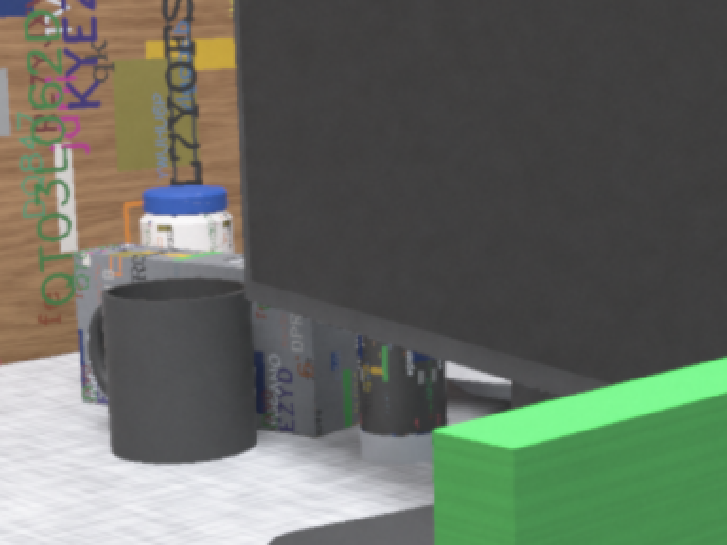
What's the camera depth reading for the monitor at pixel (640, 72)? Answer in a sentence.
The z-distance from the camera to the monitor at pixel (640, 72) is 0.693 metres.
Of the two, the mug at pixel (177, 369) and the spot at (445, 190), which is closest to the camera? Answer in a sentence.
For the mug at pixel (177, 369) versus the spot at (445, 190), closer to the camera is the spot at (445, 190).
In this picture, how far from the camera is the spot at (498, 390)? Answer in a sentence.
The camera is separated from the spot at (498, 390) by 1.138 metres.
